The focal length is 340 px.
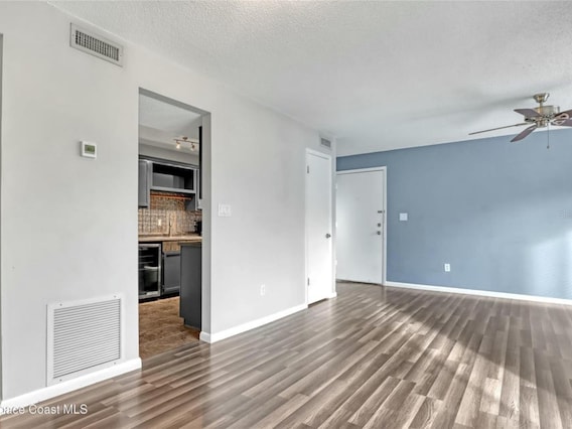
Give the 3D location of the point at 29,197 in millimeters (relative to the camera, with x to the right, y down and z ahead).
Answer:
(-1550, -101, 1979)

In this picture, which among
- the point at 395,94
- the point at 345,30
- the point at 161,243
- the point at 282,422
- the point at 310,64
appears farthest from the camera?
the point at 161,243

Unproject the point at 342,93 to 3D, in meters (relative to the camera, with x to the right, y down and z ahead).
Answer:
(0.59, -1.26, 3.54)

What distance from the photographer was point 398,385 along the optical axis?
2.35m

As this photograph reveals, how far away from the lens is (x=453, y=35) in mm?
2470

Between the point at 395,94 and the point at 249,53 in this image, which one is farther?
the point at 395,94

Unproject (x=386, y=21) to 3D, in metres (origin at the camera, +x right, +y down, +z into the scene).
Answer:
(0.67, -1.29, 2.28)

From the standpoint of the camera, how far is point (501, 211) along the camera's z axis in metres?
5.34

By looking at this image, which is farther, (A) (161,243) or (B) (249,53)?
(A) (161,243)

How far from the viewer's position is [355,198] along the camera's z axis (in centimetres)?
657

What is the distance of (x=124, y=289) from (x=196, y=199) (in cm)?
384

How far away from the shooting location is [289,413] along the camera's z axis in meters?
1.98

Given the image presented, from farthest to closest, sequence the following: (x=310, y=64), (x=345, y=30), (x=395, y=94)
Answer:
(x=395, y=94), (x=310, y=64), (x=345, y=30)

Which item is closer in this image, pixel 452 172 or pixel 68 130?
pixel 68 130

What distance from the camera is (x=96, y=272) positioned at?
7.55 feet

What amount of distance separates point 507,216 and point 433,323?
8.36 ft

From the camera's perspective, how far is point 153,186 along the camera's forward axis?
17.6 feet

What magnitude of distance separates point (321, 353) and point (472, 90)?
2986 mm

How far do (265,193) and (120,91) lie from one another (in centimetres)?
185

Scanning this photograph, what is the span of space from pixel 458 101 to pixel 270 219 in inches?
97.5

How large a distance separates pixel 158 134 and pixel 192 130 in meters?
1.19

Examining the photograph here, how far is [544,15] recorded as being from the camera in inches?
88.8

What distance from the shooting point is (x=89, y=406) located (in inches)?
78.7
